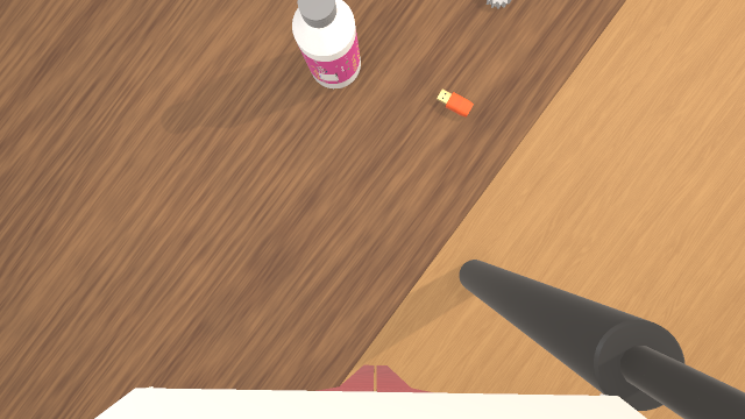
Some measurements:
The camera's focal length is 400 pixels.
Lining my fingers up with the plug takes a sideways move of 8.4 cm right.
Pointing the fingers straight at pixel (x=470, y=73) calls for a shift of 10.3 cm right and 20.7 cm up.
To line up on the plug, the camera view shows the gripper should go up.
